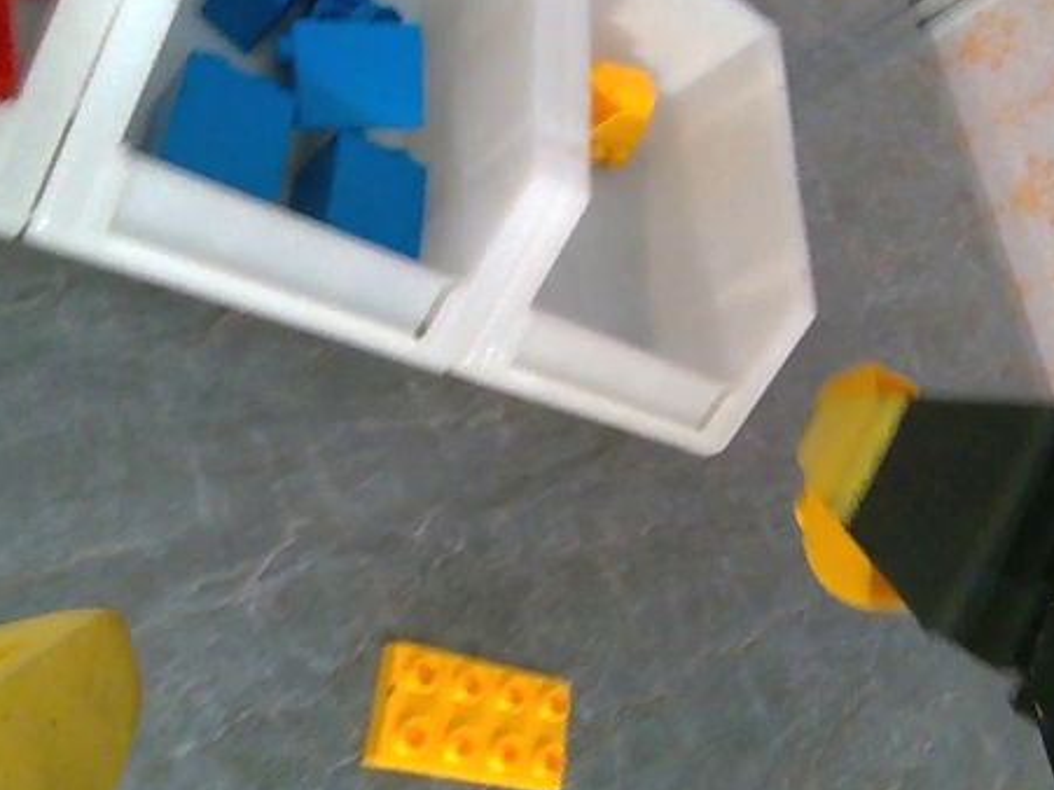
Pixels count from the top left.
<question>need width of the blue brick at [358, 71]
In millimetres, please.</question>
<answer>It measures about 38 millimetres.</answer>
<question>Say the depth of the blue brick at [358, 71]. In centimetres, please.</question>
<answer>Estimated at 27.9 centimetres.</answer>
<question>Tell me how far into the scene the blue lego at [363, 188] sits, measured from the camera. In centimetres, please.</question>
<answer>About 27.7 centimetres from the camera.</answer>
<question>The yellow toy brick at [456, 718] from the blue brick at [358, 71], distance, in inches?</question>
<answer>Approximately 7.6 inches.</answer>
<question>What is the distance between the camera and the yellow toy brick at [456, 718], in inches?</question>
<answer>10.3 inches from the camera.</answer>
